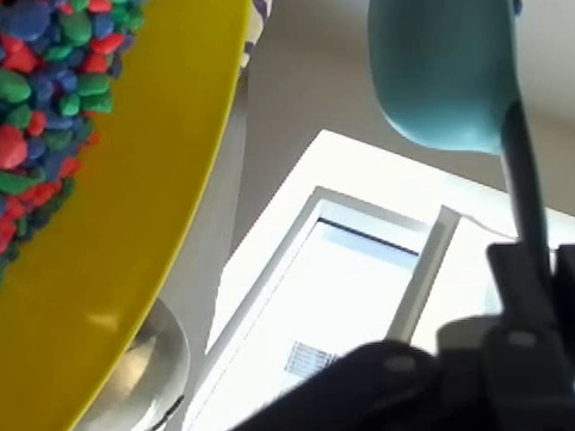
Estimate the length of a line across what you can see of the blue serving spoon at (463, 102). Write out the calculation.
Physical span ~ 3.2 cm
Endpoints: (382, 110), (520, 97)
Apparent span = sqrt((520 - 382)**2 + (110 - 97)**2) = 139 px
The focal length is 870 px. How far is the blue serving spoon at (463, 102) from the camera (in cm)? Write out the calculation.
Distance = focal length * physical span / apparent span = 870 * 3.2 / 139 = 20.0 cm
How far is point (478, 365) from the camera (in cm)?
12.8
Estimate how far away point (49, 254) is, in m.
0.236
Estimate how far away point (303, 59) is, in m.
1.957
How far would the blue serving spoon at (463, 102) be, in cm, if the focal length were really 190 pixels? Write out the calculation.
Distance = focal length * physical span / apparent span = 190 * 3.2 / 139 = 4.4 cm
